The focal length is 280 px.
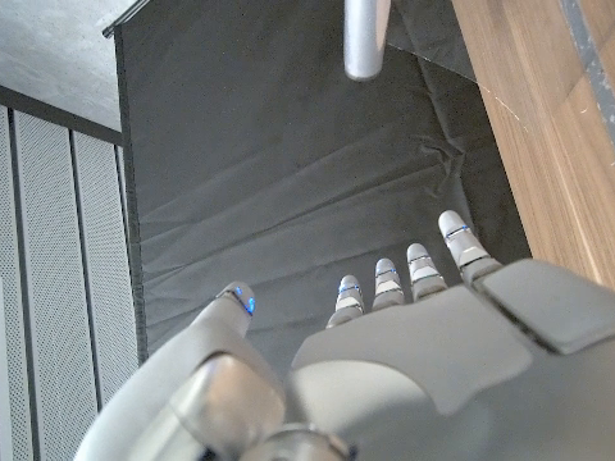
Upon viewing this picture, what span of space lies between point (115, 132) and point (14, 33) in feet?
1.885

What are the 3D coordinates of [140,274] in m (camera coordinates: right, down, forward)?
(-0.410, 0.103, 0.760)

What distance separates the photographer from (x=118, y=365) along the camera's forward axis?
1342 mm

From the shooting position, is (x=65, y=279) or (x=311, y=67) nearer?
(x=311, y=67)

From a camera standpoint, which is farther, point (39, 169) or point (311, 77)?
point (39, 169)

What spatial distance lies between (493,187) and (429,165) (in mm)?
108

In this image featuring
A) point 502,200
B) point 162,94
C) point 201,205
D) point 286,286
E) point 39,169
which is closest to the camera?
point 502,200

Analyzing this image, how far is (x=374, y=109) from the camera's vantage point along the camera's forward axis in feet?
1.779

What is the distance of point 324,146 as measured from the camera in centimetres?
57.8

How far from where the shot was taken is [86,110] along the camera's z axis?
150.7 centimetres

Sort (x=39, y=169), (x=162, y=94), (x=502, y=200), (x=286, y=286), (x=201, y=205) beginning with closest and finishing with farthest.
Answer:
(x=502, y=200), (x=286, y=286), (x=201, y=205), (x=162, y=94), (x=39, y=169)

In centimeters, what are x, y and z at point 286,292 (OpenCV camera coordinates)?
(-3.8, 11.4, 56.9)

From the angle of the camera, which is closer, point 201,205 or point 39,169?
point 201,205

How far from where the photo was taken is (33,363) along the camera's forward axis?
1135 millimetres

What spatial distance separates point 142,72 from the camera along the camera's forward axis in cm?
88.4

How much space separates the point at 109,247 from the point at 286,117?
125.0 centimetres

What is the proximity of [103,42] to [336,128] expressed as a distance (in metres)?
1.140

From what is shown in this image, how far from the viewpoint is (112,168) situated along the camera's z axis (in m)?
1.595

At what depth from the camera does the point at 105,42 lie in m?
1.202

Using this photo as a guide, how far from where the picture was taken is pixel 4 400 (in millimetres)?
1052

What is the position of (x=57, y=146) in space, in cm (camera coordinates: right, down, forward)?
(-110.0, -34.1, 141.5)

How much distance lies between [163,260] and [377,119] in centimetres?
57.9

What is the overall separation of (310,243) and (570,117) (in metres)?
0.415
